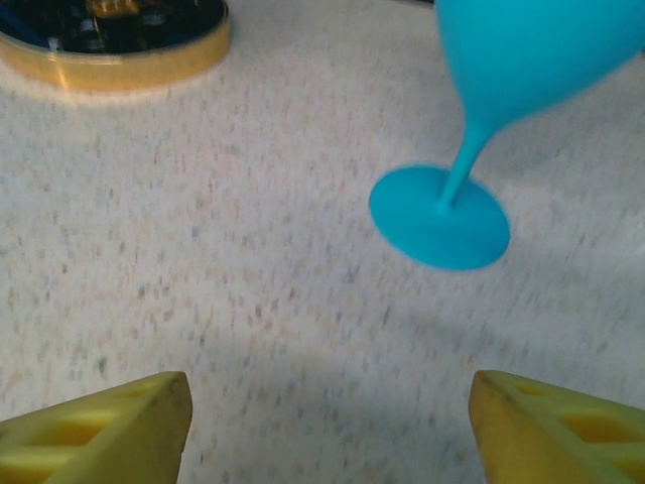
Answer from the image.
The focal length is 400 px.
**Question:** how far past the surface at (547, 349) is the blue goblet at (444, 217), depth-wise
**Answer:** Estimated 3.7 cm.

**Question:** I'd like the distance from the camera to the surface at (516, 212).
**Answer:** Depth: 21.6 cm.

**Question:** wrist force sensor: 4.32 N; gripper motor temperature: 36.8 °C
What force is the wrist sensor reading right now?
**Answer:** 4.32 N

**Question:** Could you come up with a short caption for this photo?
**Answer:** A goblet on a speckled surface

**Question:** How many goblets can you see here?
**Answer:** Just one

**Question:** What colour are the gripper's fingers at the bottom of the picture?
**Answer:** The gripper's fingers are yellow.

